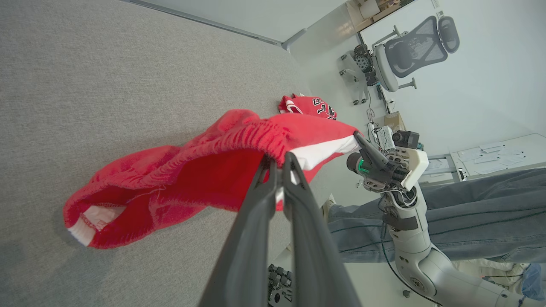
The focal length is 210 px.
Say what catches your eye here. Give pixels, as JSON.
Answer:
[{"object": "grey mesh office chair", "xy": [411, 46]}]

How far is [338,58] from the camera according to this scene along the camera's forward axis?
230.7 centimetres

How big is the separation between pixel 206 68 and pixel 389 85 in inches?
78.66

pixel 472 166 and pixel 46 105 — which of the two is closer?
pixel 46 105

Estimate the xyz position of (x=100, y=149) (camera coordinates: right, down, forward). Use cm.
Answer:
(-17.9, 0.2, 21.1)

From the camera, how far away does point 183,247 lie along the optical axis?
0.257 meters

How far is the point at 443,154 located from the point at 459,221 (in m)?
2.930

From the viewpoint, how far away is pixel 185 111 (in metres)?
0.302

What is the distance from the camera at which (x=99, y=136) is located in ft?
0.698

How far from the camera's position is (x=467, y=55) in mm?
2439

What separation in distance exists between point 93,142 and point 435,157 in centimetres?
365.1

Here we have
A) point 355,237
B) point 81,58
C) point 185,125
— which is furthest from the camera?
point 355,237

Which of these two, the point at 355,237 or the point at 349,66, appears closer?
the point at 355,237

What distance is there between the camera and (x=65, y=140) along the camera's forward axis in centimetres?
19.0

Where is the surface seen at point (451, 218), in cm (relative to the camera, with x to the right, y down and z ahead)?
(52.0, 20.6, 58.3)

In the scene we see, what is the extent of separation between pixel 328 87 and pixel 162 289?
74.38 inches

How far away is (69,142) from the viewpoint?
0.192 metres

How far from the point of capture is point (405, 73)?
2.032 meters
